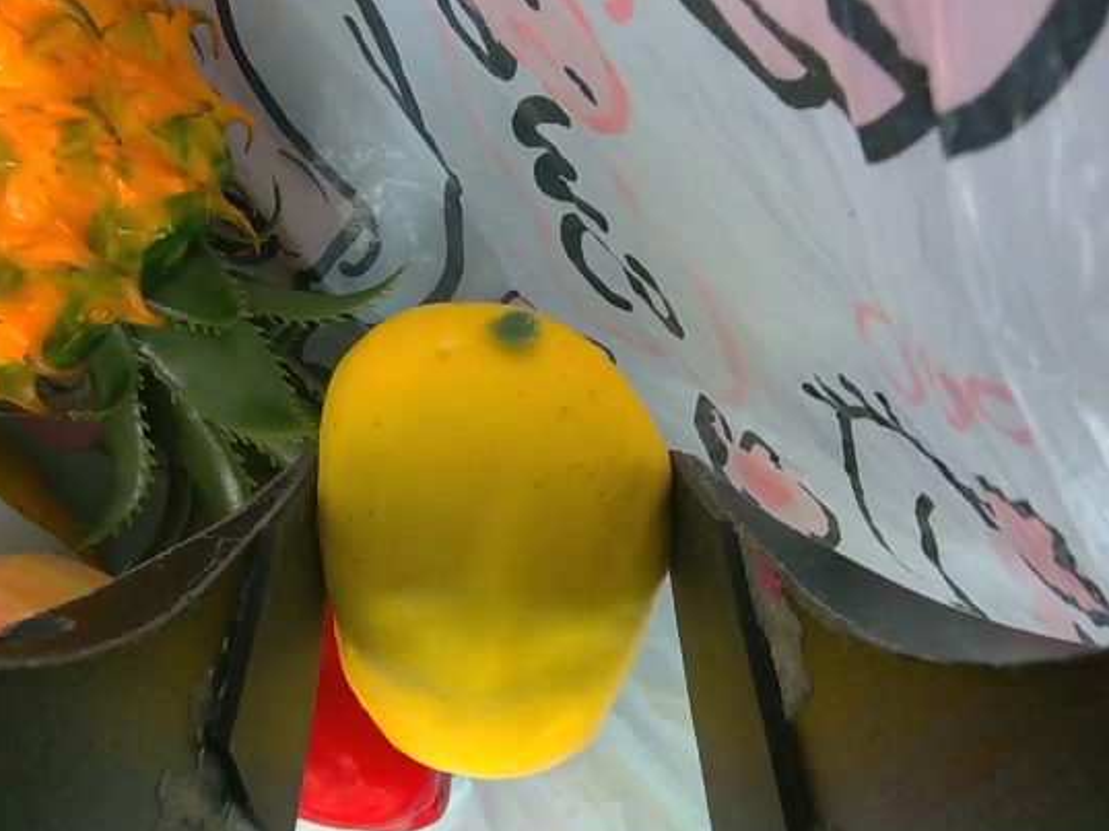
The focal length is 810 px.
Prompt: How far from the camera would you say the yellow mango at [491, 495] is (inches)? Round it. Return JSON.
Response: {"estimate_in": 5}

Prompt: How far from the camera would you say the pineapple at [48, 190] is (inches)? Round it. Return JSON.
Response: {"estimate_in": 5}

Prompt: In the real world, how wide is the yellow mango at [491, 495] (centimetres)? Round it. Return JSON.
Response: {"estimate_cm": 6}

